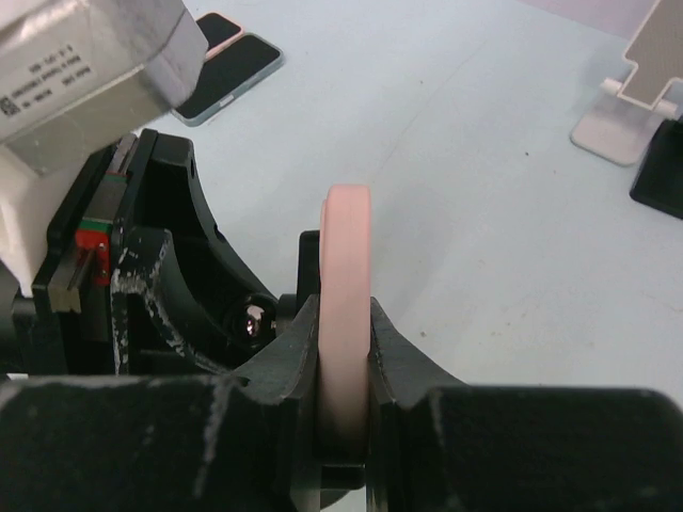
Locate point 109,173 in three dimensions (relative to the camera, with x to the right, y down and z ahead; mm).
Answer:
(-73, -26, 127)

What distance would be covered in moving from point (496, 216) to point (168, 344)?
339mm

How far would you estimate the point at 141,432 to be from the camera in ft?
0.10

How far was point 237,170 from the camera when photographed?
0.44m

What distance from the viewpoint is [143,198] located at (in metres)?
0.13

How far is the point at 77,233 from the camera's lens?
106mm

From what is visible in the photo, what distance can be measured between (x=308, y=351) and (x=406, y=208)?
0.32 metres

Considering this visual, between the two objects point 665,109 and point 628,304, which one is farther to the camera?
point 665,109

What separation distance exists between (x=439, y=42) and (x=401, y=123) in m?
0.14

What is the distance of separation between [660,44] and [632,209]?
14.5cm

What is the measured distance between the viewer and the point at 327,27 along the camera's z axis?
1.772 feet

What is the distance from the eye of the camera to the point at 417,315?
1.165 ft

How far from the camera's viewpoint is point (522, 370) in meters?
0.33

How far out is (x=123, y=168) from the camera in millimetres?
132

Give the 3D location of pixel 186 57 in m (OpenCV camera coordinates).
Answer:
(-0.035, -0.044, 0.089)

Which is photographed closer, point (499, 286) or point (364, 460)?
point (364, 460)

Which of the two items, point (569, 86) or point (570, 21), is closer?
point (569, 86)

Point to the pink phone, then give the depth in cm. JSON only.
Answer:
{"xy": [346, 240], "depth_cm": 10.5}
